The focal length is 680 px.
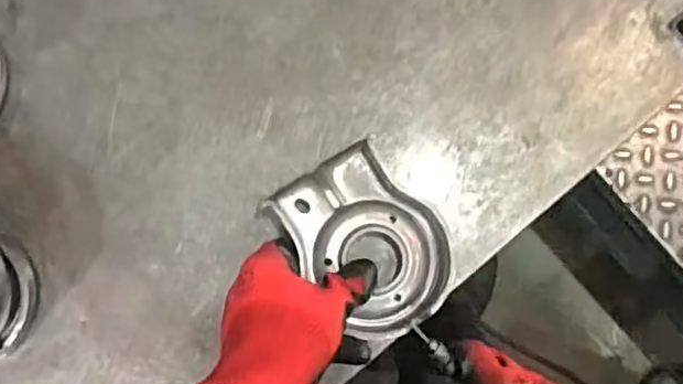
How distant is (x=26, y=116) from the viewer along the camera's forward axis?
0.483 metres

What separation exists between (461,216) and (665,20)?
0.201 meters

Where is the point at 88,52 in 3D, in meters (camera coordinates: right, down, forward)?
(-0.176, -0.096, 0.489)

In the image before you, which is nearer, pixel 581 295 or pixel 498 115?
pixel 498 115

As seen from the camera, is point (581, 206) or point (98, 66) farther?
point (581, 206)

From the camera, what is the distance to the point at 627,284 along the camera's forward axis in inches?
44.63

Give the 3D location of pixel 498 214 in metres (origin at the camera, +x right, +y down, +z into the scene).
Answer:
(0.111, 0.017, 0.472)

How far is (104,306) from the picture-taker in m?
0.468

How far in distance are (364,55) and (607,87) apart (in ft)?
0.570

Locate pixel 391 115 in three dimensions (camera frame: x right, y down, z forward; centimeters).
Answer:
(3.6, -5.3, 48.1)

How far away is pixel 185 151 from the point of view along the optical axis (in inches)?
18.80

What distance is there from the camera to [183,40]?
491 mm

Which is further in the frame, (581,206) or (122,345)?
(581,206)

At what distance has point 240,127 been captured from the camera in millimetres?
479

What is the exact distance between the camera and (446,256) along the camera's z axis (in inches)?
18.00

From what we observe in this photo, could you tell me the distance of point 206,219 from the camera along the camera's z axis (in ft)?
1.549

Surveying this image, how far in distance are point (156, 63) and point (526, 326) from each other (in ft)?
3.087

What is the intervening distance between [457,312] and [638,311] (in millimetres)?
332

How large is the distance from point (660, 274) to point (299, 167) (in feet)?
2.726

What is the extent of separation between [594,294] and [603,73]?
2.629 ft

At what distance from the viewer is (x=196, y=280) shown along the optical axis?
1.537ft
